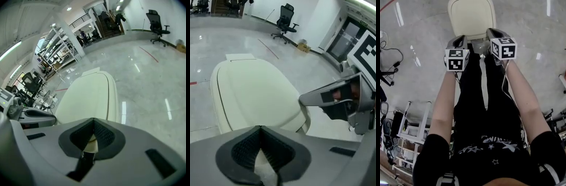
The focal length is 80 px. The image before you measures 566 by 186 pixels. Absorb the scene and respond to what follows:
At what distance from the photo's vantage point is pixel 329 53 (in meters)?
3.854

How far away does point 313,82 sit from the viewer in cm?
129.5

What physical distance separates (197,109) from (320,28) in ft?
12.207

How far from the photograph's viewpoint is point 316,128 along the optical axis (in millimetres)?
761

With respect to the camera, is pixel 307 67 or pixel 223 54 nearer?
pixel 223 54

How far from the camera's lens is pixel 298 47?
2.436 m

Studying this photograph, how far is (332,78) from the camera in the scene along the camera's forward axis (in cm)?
210.6

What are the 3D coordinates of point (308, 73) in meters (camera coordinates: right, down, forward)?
(0.458, -0.332, 1.421)

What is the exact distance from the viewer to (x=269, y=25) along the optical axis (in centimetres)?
219.1

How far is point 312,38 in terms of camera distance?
2588 mm

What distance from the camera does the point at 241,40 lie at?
1188 millimetres

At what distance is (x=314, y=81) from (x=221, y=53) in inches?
58.16

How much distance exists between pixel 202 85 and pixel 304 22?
9.719 ft

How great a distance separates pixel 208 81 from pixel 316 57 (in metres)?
3.401

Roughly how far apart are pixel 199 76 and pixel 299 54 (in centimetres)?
217.1

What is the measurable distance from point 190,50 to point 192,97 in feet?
2.694

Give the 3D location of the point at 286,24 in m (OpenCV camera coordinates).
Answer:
(0.255, -2.108, 2.052)

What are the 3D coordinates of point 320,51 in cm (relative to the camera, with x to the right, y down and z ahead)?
(196.3, -198.5, 367.0)

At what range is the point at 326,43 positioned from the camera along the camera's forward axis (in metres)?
3.397

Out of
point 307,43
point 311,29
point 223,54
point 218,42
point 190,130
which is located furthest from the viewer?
point 307,43

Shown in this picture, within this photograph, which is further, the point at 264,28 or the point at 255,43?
the point at 264,28

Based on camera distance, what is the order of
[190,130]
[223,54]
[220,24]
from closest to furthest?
[190,130], [223,54], [220,24]

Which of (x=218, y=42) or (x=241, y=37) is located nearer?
(x=218, y=42)
